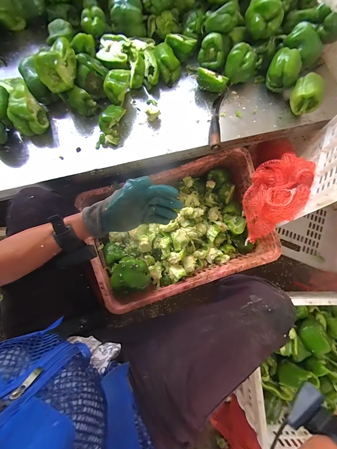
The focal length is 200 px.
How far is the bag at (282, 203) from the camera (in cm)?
54.4
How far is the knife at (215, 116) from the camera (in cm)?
51.5
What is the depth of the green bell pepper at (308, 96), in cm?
51.3
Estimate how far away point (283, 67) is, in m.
0.502
